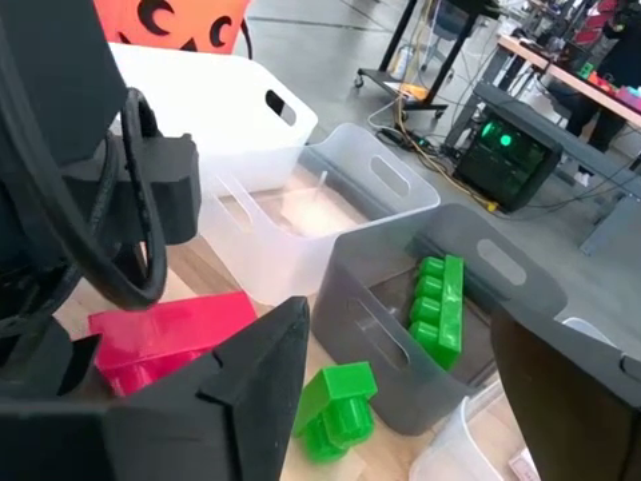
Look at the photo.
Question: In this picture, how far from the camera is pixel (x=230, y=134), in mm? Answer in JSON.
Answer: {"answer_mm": 514}

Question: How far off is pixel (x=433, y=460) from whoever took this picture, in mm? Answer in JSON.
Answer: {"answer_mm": 254}

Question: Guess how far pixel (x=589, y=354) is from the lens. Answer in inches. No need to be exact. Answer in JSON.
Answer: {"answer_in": 3}

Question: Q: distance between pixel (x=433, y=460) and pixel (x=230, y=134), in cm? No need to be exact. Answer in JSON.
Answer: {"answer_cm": 40}

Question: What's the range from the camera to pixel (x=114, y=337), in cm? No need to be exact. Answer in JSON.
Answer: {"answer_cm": 25}

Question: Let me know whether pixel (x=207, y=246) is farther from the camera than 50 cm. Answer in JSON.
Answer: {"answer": false}

